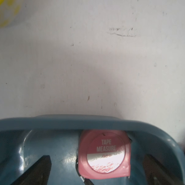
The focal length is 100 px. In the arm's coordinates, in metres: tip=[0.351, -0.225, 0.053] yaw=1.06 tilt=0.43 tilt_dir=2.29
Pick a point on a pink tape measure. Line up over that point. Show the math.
Pink tape measure: at (104, 152)
Going straight down, the gripper lands at: (89, 154)
Gap right in the picture ≈ 0.015 m
Gap up in the picture ≈ 0.000 m
Picture right, in the arm's axes = (cos(yaw), sin(yaw)) = (cos(1.06), sin(1.06)) = (0.489, 0.872)
Picture up, in the arm's axes = (-sin(yaw), cos(yaw)) = (-0.872, 0.489)
Move = gap right · picture right + gap up · picture up = 0.015 · (0.489, 0.872) + 0.000 · (-0.872, 0.489) = (0.007, 0.013) m
New position = tip + move = (0.351, -0.225) + (0.007, 0.013) = (0.358, -0.212) m
Length of the move = √(0.007² + 0.013²) = 0.015 m
Lined up before moving (within 0.02 m)? 0.015 < 0.02, so yes
